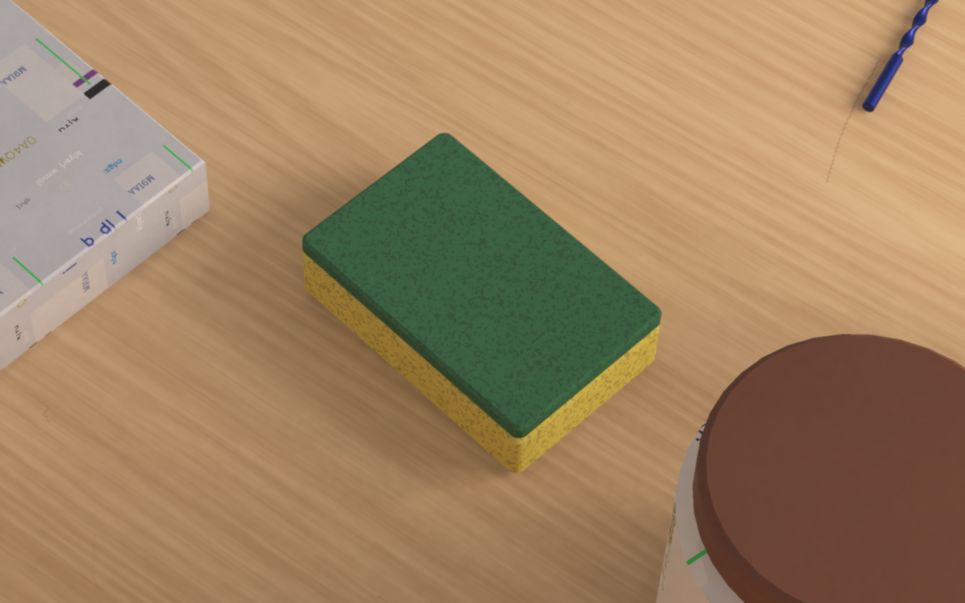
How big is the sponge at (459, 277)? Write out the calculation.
Physical size ≈ 9.3 cm
Endpoints: (362, 191), (601, 404)
Apparent size = sqrt((601 - 362)^2 + (404 - 191)^2) = 320 px
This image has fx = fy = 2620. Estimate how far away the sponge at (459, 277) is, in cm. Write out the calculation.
Depth = focal length * physical size / apparent size = 2620 * 9.3 / 320 = 76.1 cm
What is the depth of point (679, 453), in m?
0.742
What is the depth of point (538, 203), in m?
0.789
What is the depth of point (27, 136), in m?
0.766
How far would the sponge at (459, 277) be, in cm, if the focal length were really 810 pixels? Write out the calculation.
Depth = focal length * physical size / apparent size = 810 * 9.3 / 320 = 23.5 cm
